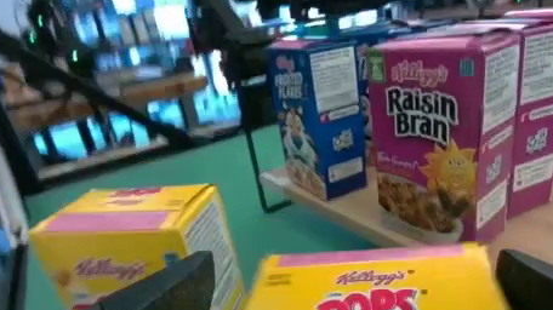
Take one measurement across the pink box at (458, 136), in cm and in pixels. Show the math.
Actual span ≈ 7.8 cm
Endpoints: (374, 138), (512, 135)
Span in pixels = √((512 − 374)² + (138 − 135)²) = 138 px
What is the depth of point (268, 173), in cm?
36.0
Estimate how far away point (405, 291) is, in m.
0.10
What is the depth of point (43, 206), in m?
0.48
